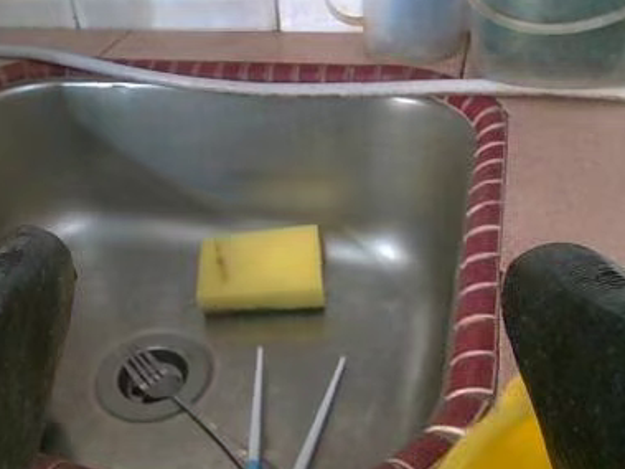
the sponge at (267, 270) overall length ... 9 cm.
